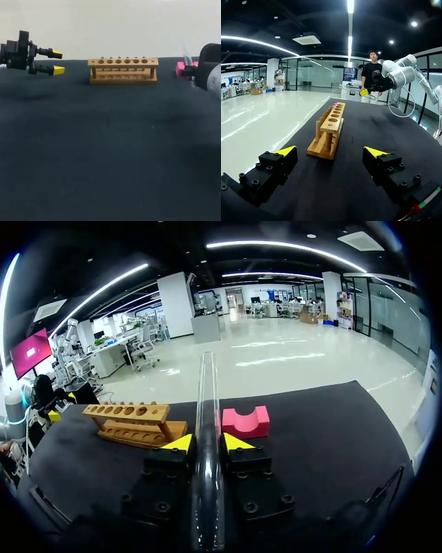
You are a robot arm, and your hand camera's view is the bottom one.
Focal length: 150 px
<question>Looking at this photo, what's the depth of the pink notched block at pixel (x=245, y=421)? Measure in feet.</question>
<answer>0.8 feet</answer>
<question>Looking at this photo, what's the depth of the spot at (x=240, y=300)? Measure in feet.</question>
<answer>18.0 feet</answer>
<question>Looking at this photo, what's the depth of the spot at (x=197, y=447)? Measure in feet.</question>
<answer>0.3 feet</answer>
<question>Looking at this photo, what's the depth of the spot at (x=252, y=361)? Measure in feet.</question>
<answer>8.0 feet</answer>
<question>Looking at this photo, what's the depth of the spot at (x=133, y=354)? Measure in feet.</question>
<answer>9.2 feet</answer>
